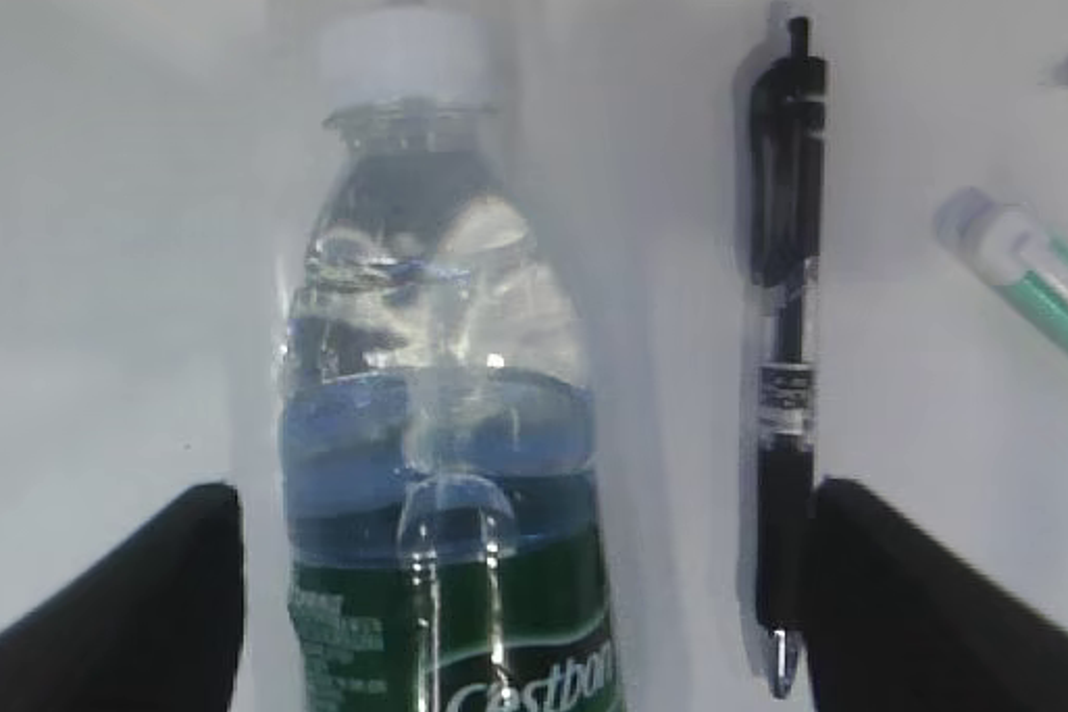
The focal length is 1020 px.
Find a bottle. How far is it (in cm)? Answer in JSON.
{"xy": [465, 683], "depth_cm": 16.7}
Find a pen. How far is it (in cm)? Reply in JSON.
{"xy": [787, 115], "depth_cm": 21.9}
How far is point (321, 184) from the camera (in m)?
0.221
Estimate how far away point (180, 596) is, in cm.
9.9
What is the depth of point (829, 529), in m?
0.109
